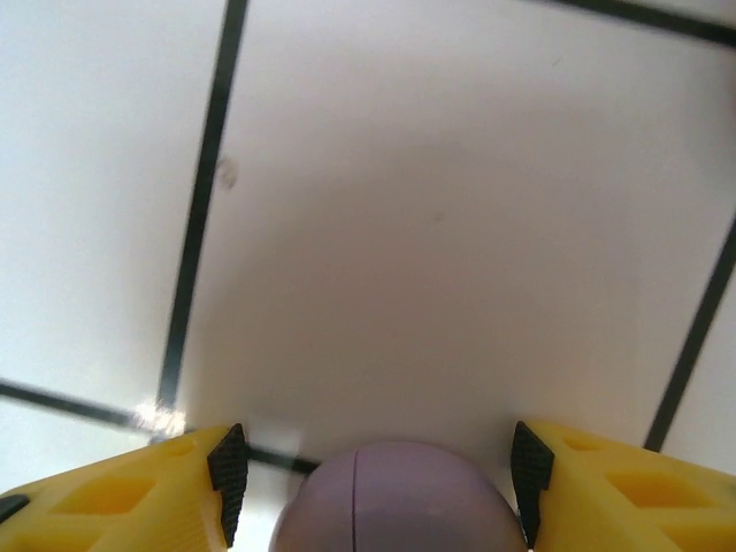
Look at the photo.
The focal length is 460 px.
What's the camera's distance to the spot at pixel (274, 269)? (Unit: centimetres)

8.9 centimetres

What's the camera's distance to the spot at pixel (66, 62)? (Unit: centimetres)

8.3 centimetres

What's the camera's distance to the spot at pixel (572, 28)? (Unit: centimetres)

7.9 centimetres

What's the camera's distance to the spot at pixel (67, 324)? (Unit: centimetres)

9.3 centimetres

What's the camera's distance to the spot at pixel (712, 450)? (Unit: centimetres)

9.2 centimetres

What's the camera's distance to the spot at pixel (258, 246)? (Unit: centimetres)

8.8 centimetres

